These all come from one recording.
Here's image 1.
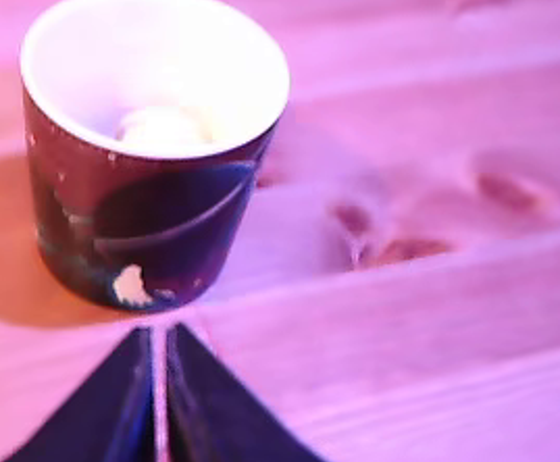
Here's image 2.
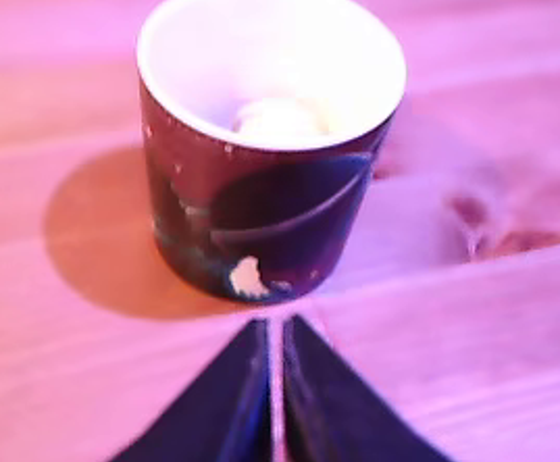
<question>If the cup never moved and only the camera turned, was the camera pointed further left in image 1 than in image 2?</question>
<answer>no</answer>
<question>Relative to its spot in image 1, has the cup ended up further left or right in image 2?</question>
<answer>right</answer>
